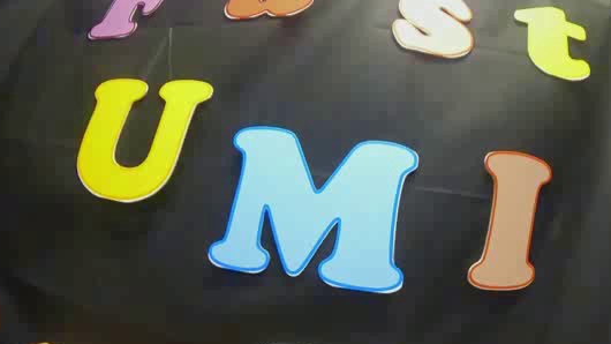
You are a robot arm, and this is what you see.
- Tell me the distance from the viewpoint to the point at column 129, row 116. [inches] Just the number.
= 28.6
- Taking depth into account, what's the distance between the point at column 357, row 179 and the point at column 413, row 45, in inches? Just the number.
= 14.1
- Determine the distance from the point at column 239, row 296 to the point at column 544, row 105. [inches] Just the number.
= 29.4
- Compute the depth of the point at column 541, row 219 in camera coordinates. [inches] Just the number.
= 23.4
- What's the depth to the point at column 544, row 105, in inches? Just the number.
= 25.3
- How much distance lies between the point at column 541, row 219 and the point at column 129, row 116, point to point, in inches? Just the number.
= 34.5
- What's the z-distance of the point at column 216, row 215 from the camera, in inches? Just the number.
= 26.1
